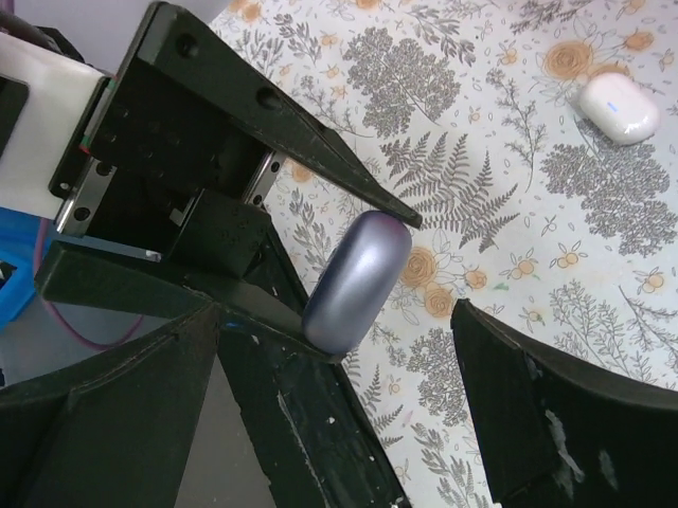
Work out how far point (233, 147) is from the camera's viewpoint. Give it in cm.
Answer:
around 20.6 cm
Is point (378, 146) more than 21 cm from where the picture was taken? Return a boolean.
Answer:
true
What's the distance from my viewpoint to point (143, 273) (cm)?
Answer:
around 16.1 cm
Please identify which of point (96, 22) and point (590, 243) is nearest the camera.
Answer:
point (590, 243)
What is the distance between point (96, 22) and point (233, 147), measured point to point (cm)?
Answer:
around 54.3 cm
the depth at point (620, 146) (cm)?
Answer:
around 35.2 cm
i need the depth for point (194, 424)
Give it in cm.
Answer:
around 12.4 cm
